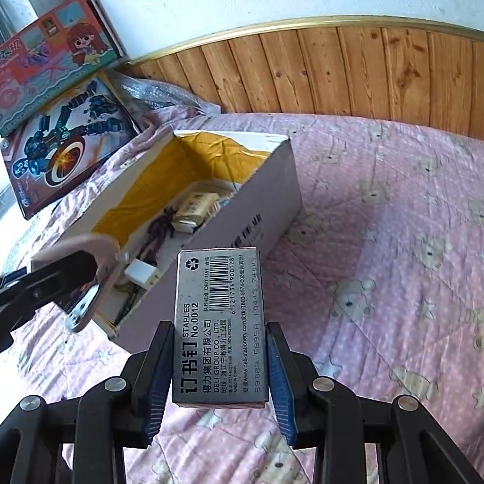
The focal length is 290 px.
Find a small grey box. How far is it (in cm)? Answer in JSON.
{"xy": [219, 327], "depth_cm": 10.7}
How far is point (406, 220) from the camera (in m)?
0.329
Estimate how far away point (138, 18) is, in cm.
59.5
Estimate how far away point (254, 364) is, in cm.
9.9
